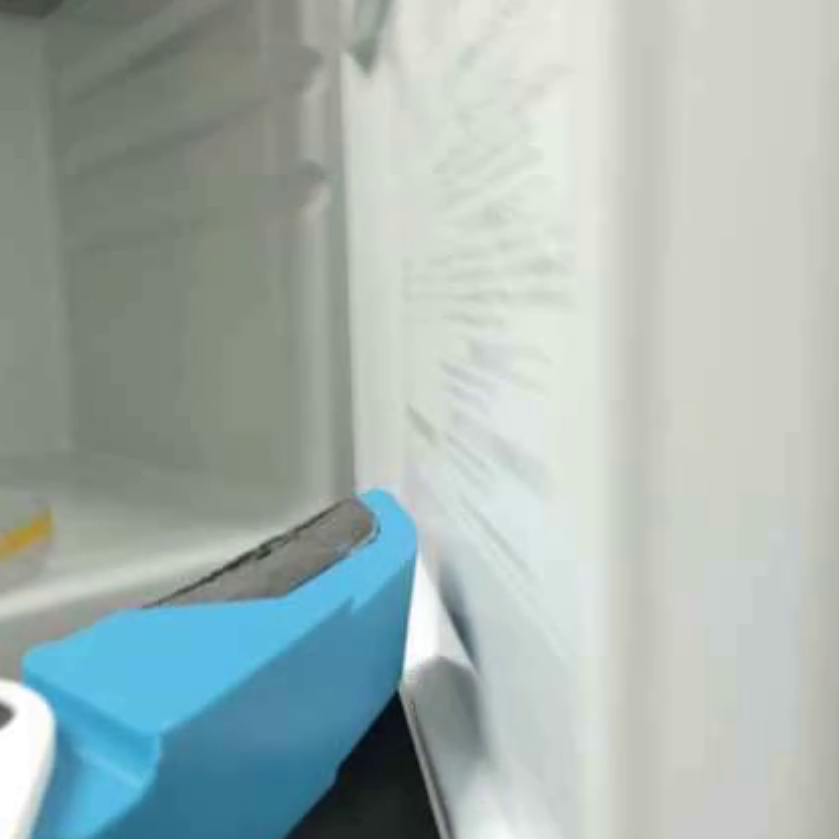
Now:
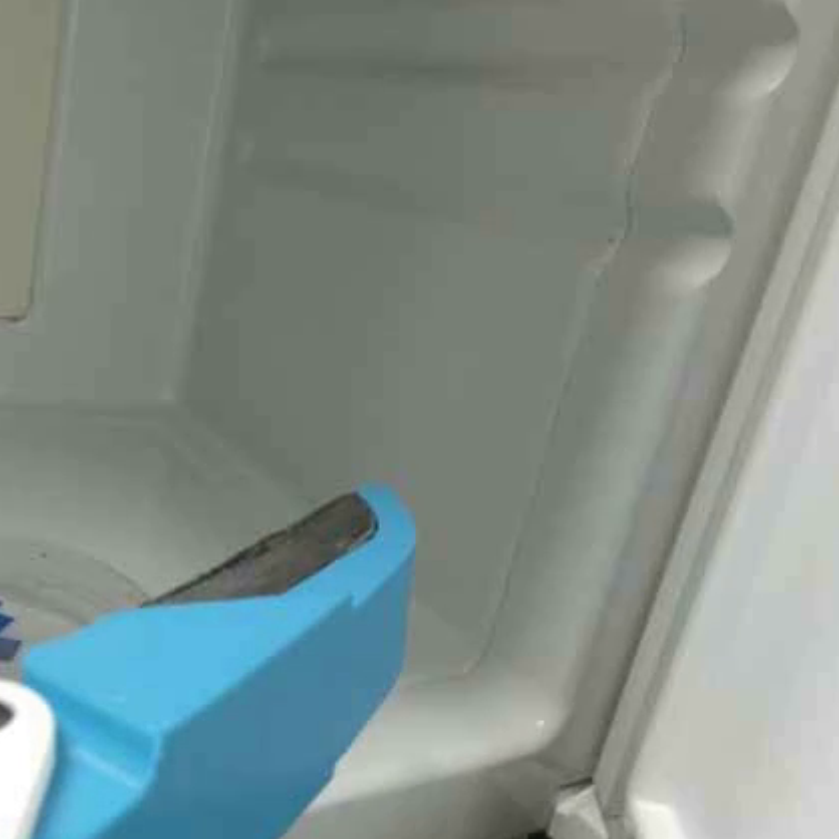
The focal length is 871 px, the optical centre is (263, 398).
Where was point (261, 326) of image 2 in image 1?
[114, 358]
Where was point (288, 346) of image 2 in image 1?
[134, 364]
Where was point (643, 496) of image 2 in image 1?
[333, 352]
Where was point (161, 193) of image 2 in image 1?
[20, 285]
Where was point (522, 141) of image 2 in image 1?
[223, 167]
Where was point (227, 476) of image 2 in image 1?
[113, 473]
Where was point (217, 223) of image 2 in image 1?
[69, 298]
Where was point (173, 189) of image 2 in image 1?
[29, 281]
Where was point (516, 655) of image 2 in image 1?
[302, 491]
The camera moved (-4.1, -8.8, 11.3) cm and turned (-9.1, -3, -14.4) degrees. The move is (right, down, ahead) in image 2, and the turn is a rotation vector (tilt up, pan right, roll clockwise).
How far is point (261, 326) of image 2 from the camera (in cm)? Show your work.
In image 1: (114, 358)
Lens distortion: small
Corrected for the turn = (114, 358) rotated by (9.1, 3, 14.4) degrees = (190, 188)
Disparity in y = 188 − 326 = -138 px
Pixels from centre = 188 − 398 = -210 px
Depth = (focal length × move down − pixels from centre × move ahead) ÷ disparity = (871 × (-8.8) − (-210) × 11.3) ÷ (-138) = (-7664.8 − (-2373)) ÷ (-138) = -5291.8 ÷ (-138) = 38.3 cm
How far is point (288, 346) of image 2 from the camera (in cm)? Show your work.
In image 1: (134, 364)
Lens distortion: small
Corrected for the turn = (134, 364) rotated by (9.1, 3, 14.4) degrees = (208, 199)
Disparity in y = 199 − 346 = -147 px
Pixels from centre = 199 − 398 = -199 px
Depth = (focal length × move down − pixels from centre × move ahead) ÷ disparity = (871 × (-8.8) − (-199) × 11.3) ÷ (-147) = (-7664.8 − (-2248.7)) ÷ (-147) = -5416.1 ÷ (-147) = 36.8 cm
